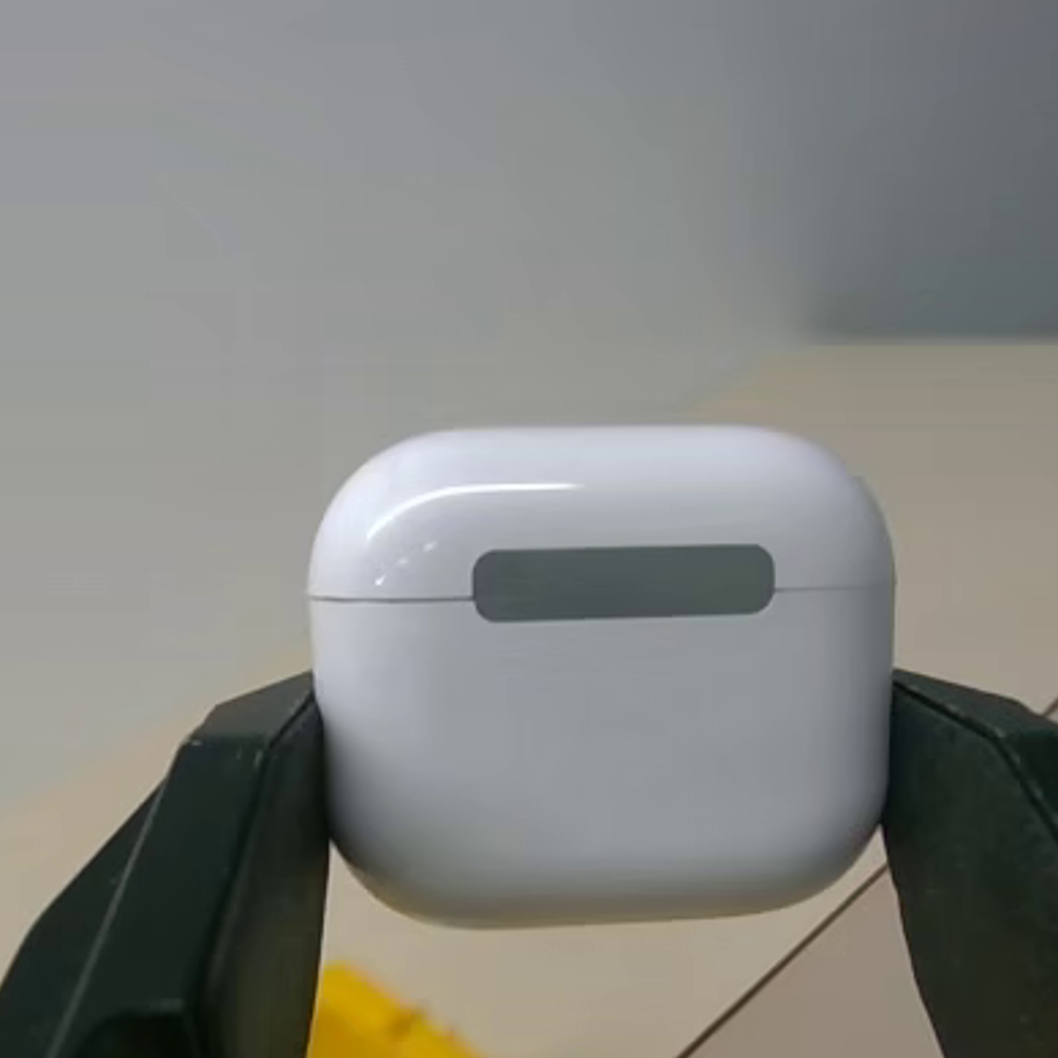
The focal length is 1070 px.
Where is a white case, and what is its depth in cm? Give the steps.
Location: (602, 643)
Opposite edges: (316, 675), (888, 675)
Size in pixels = 888 - 316 = 572 px
Real size ≈ 4.8 cm
Depth = focal length * real size / size in pixels = 1070 * 4.8 / 572 = 9.0 cm
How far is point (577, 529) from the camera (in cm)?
8.6
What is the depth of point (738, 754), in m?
0.089
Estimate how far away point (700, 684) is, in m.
0.088
